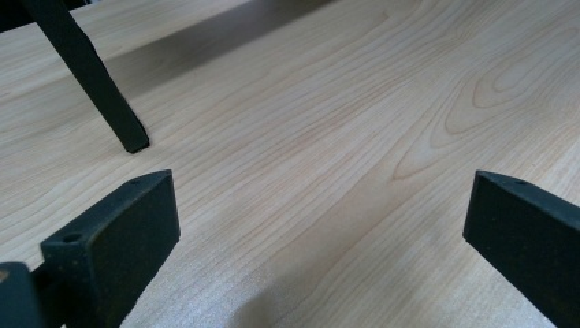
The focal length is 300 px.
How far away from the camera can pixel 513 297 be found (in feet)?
0.527

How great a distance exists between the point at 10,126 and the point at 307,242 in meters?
0.331

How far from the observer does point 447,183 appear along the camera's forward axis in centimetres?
21.4

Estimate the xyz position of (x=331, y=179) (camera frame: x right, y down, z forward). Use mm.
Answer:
(32, 12, 227)

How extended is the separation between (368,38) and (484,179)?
1.017 ft

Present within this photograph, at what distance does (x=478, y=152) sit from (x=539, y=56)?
158mm

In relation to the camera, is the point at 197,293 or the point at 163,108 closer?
the point at 197,293

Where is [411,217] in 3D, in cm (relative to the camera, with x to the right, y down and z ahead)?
(8.1, 3.6, 19.9)

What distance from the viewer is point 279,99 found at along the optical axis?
0.980 feet

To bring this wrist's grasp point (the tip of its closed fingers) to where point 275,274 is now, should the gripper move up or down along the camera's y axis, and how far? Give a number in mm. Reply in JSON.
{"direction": "down", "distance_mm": 60}

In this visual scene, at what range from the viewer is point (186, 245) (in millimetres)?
202

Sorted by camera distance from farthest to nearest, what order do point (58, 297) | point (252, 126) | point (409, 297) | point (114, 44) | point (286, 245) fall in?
point (114, 44) → point (252, 126) → point (286, 245) → point (409, 297) → point (58, 297)

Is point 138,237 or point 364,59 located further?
point 364,59

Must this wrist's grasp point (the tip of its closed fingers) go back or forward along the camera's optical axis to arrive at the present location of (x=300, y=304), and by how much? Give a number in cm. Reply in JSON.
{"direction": "forward", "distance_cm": 5.7}

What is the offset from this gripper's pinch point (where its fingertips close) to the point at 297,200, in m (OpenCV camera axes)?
(-0.004, 0.019, 0.105)

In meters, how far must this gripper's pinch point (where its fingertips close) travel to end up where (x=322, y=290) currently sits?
0.091

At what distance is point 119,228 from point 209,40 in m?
0.387

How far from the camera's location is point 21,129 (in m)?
0.299

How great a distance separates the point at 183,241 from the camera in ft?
0.671

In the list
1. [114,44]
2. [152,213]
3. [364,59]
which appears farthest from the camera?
[114,44]

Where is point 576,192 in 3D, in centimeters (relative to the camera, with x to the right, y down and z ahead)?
(19.3, 1.8, 19.9)

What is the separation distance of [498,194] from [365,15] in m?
0.374

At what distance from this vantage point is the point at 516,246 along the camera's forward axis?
79mm

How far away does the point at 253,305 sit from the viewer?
17.3 centimetres

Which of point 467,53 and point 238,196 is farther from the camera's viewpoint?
point 467,53

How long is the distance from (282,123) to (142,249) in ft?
0.692

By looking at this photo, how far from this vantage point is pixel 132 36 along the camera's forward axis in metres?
0.431
